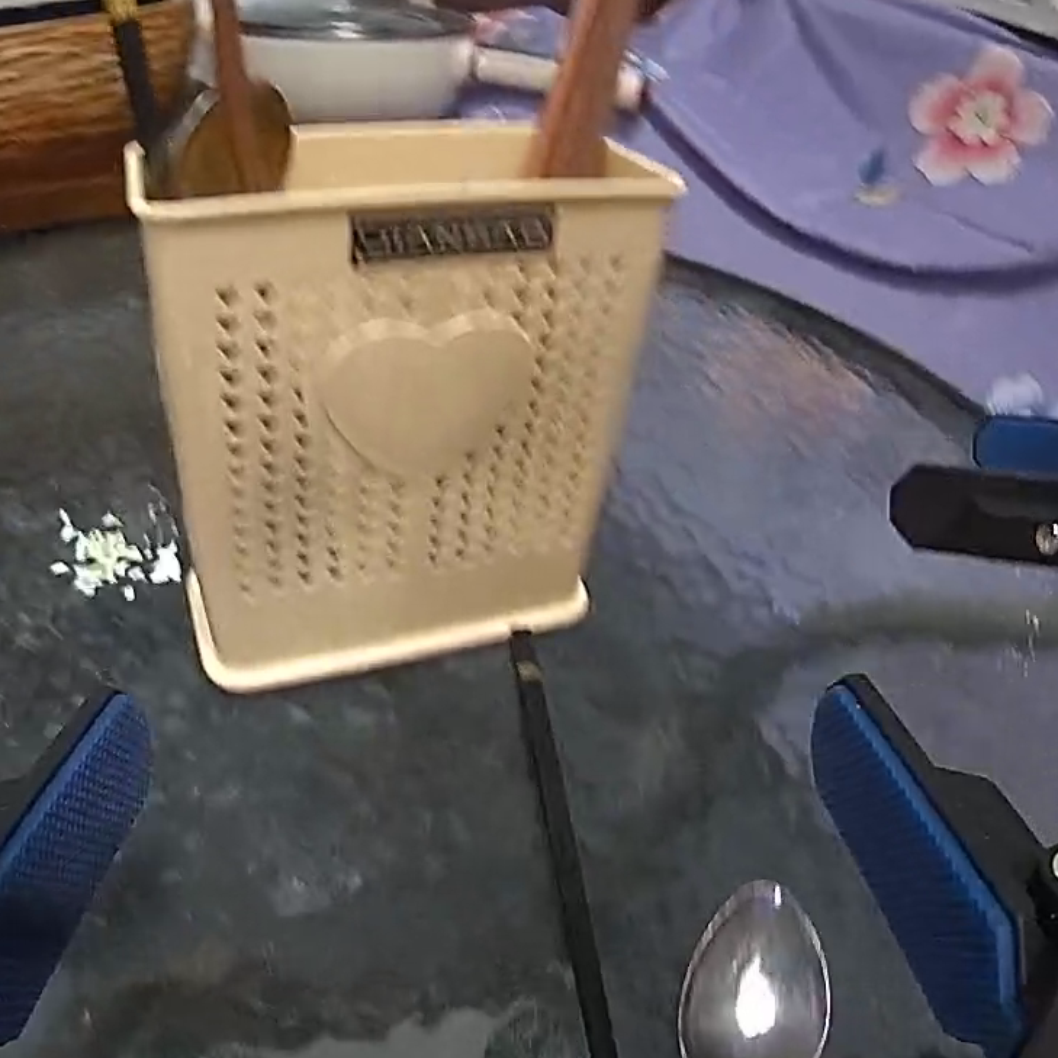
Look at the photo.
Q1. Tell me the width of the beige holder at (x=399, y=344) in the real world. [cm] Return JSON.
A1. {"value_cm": 13.1}

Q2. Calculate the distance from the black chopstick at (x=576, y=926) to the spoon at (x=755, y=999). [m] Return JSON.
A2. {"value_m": 0.052}

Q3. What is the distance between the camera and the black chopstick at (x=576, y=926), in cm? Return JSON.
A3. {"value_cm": 20.9}

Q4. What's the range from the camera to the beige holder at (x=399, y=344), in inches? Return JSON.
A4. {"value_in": 8.7}

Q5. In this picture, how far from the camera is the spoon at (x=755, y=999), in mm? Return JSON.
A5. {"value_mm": 182}

